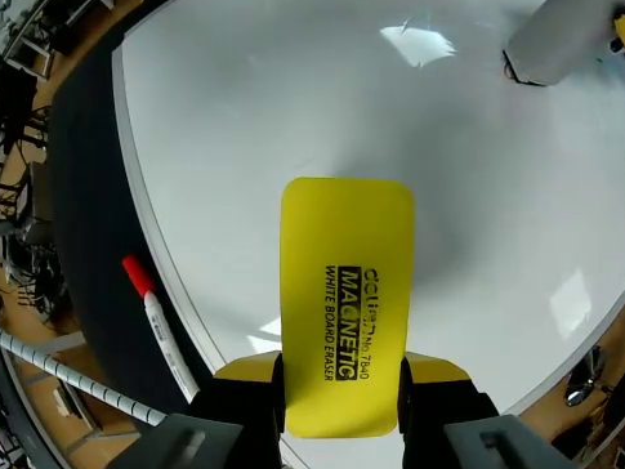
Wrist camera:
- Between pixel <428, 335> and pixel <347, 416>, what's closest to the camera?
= pixel <347, 416>
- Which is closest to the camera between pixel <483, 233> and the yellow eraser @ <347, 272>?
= yellow eraser @ <347, 272>
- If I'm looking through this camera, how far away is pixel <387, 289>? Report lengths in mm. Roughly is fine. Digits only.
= 91
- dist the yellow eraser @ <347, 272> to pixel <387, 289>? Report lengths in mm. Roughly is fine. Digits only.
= 15
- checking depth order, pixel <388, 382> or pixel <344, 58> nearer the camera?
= pixel <388, 382>
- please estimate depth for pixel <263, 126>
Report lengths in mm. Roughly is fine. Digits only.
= 187
